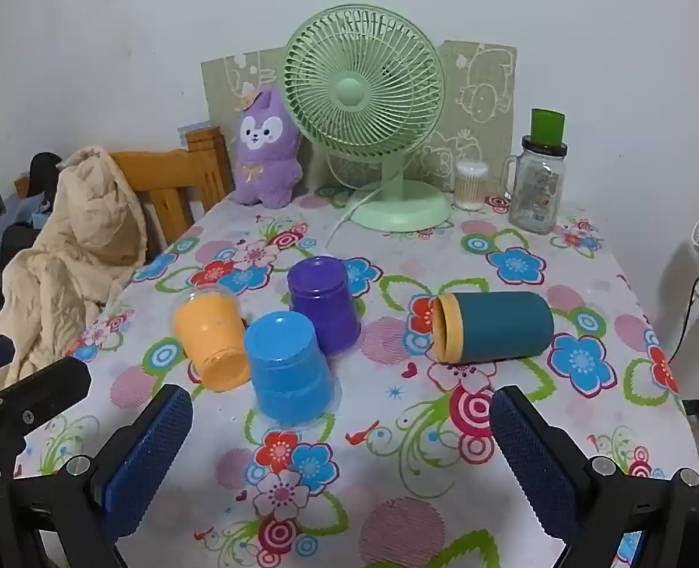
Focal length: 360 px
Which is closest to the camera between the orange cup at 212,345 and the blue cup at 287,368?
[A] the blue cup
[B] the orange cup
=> [A] the blue cup
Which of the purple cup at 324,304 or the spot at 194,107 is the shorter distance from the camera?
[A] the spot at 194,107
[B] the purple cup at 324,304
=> [B] the purple cup at 324,304
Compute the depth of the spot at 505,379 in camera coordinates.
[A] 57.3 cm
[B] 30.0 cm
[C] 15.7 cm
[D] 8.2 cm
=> [B] 30.0 cm
